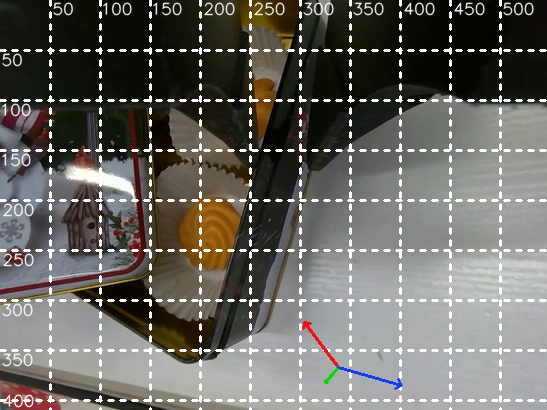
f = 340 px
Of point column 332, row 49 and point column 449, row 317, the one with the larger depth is point column 449, row 317.
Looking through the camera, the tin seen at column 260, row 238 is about 13.2 cm away.
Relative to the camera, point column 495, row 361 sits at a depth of 13.7 cm.
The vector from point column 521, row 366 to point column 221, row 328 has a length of 12.1 cm.
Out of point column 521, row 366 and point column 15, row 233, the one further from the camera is point column 15, row 233.
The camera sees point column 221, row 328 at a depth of 12.9 cm.
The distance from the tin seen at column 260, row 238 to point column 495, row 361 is 11.0 cm.
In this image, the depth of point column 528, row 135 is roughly 14.1 cm.
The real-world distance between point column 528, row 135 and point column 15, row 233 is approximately 23.3 cm.
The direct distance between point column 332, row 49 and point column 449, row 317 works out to 12.4 cm.
